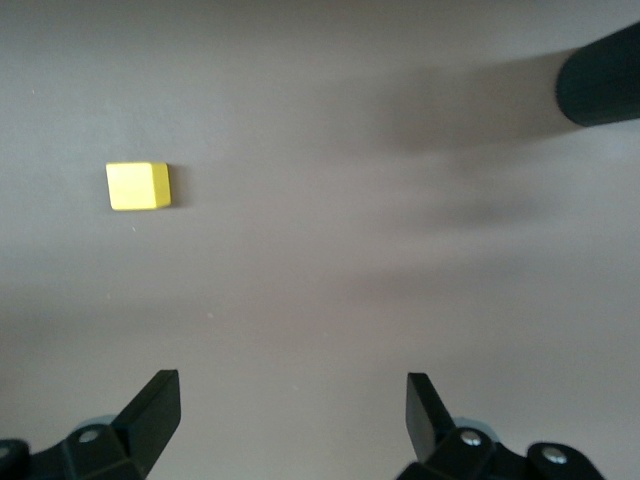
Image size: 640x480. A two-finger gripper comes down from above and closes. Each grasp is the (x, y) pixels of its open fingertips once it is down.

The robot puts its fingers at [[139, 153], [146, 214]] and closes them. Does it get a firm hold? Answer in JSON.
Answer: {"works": true}

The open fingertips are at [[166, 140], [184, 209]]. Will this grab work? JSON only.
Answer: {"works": false, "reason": "slips"}

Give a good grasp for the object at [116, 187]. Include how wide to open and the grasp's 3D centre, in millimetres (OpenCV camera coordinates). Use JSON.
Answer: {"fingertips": [[127, 151], [161, 216]], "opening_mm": 82, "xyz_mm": [-204, -65, 442]}

